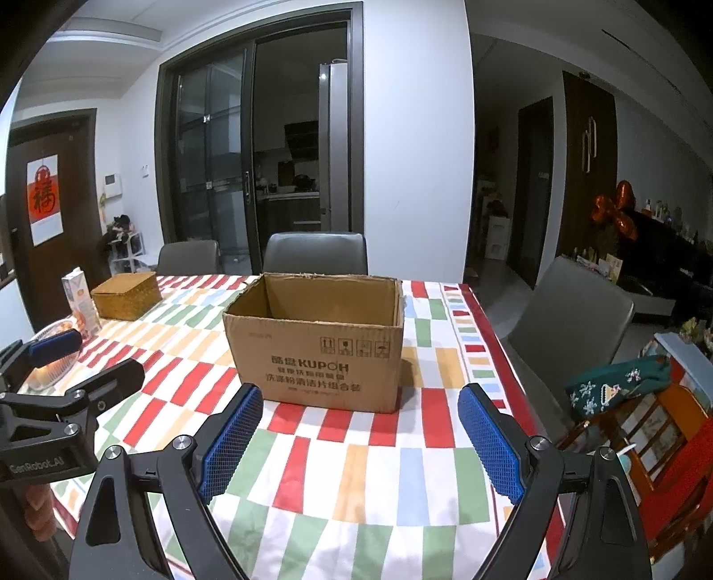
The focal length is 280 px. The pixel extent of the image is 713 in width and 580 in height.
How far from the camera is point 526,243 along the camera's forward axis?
2777mm

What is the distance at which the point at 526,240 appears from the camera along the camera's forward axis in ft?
9.06

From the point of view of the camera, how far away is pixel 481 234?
334.7 cm

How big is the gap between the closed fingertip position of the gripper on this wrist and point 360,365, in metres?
0.20

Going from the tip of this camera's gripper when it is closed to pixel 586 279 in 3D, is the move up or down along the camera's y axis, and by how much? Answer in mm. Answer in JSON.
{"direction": "up", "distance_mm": 116}

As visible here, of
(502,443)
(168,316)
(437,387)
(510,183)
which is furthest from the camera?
(510,183)

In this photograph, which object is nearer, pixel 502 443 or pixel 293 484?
pixel 502 443

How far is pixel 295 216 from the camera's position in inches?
137.07

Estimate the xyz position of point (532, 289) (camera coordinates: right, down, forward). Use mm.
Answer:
(1869, -198, 2570)

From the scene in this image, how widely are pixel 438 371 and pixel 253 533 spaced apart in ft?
1.23

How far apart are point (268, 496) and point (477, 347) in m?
0.45

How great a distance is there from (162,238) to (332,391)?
2108 mm

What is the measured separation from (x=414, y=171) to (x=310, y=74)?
2.80 meters

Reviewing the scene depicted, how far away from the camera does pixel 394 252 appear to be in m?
1.54

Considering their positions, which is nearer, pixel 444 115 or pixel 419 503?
pixel 419 503

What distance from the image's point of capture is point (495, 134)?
9.619ft

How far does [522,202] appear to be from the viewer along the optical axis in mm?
2818

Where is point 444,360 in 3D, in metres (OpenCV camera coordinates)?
(0.151, 0.096, 0.477)

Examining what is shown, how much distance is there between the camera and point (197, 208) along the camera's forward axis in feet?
5.51

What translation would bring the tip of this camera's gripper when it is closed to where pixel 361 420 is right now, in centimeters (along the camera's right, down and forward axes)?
(0.0, 12.1, 23.3)

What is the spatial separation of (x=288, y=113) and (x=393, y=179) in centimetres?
271.4

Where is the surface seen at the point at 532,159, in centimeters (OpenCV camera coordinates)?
(199.4, -171.0, 239.1)

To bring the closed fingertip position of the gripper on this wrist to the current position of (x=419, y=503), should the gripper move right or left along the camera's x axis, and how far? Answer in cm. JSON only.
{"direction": "right", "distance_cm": 6.5}

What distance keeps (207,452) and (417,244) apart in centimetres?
153.6

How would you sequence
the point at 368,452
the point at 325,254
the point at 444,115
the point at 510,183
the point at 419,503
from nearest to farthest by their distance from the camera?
the point at 419,503 → the point at 368,452 → the point at 325,254 → the point at 444,115 → the point at 510,183

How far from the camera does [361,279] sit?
0.43 metres

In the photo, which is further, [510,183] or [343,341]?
[510,183]
